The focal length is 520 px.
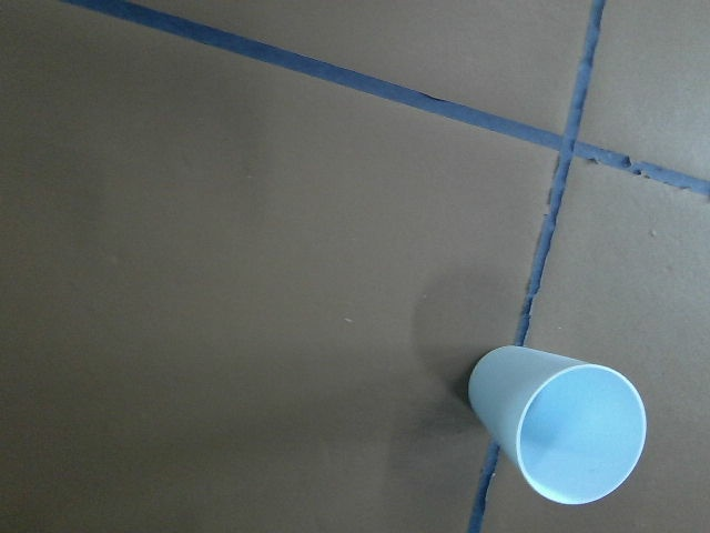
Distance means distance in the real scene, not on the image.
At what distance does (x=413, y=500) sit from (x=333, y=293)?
0.152 m

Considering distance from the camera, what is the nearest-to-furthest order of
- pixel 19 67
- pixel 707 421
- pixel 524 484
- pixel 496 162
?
pixel 19 67 < pixel 496 162 < pixel 524 484 < pixel 707 421

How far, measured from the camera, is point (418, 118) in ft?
1.053

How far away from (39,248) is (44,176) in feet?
0.132

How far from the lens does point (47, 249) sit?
11.34 inches

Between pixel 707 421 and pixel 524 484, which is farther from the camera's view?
pixel 707 421

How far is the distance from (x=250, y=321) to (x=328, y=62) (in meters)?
0.162

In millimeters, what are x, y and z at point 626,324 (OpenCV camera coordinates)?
(192, 39, 366)

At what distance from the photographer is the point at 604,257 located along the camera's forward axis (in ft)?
1.170

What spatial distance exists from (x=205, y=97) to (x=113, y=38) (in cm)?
5.7

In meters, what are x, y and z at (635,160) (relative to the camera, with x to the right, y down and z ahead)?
(0.192, -0.075, 0.353)

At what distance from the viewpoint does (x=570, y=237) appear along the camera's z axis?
0.350 metres

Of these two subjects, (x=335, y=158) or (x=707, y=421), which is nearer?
(x=335, y=158)

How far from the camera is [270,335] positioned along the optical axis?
31.7 centimetres

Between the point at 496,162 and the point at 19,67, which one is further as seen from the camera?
the point at 496,162

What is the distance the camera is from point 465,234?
33.5 cm

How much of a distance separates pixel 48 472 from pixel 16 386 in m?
0.054

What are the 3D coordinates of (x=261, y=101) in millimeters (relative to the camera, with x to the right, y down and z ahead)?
(-55, -98, 302)

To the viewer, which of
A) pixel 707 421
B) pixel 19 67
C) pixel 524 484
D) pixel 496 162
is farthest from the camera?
pixel 707 421

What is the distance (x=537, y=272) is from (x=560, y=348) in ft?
0.187

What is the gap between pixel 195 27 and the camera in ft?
0.950

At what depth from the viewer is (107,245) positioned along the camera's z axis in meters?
0.294

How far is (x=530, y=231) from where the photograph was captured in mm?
344
